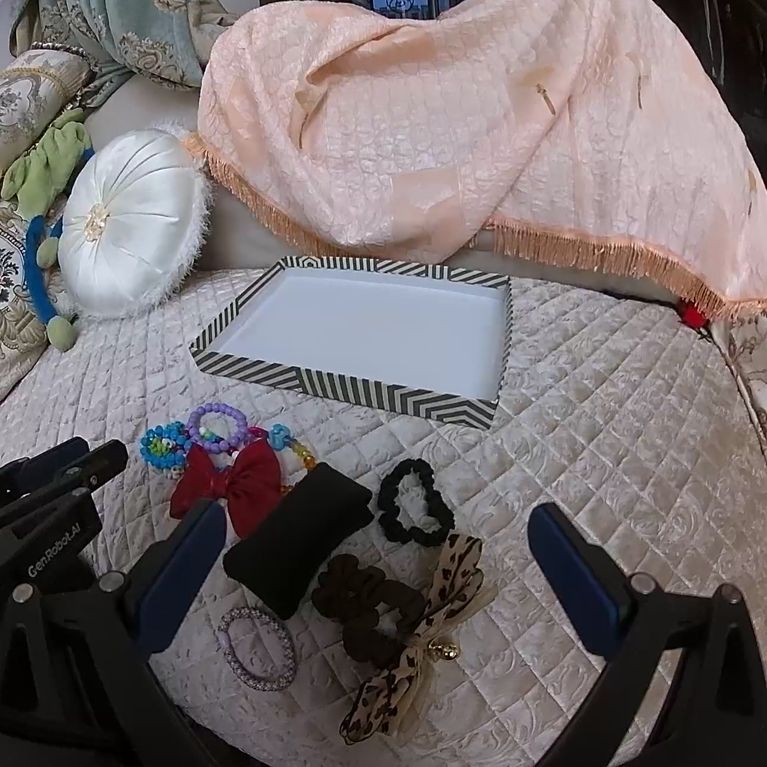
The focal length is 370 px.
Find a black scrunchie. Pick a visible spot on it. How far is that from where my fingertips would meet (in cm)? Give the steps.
Where the fingertips would meet: pixel (377, 499), depth ≈ 12.9 cm
Black scrunchie: pixel (395, 531), depth ≈ 24.2 cm
Forward = object depth − fingertip depth = 24.2 − 12.9 = 11.3 cm
Right of the fingertips ≈ 1.4 cm
Down from the fingertips ≈ 5.5 cm
Total distance = √(forward² + right² + down²) = √(11.3² + 1.4² + 5.5²) = 12.6 cm
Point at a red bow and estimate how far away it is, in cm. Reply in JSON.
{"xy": [249, 485], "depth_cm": 26.6}
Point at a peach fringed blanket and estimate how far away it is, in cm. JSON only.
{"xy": [561, 120], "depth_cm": 33.6}
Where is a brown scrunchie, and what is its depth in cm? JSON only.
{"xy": [349, 592], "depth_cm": 20.3}
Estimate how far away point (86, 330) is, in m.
0.543
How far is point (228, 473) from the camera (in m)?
0.271
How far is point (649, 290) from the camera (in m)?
0.447
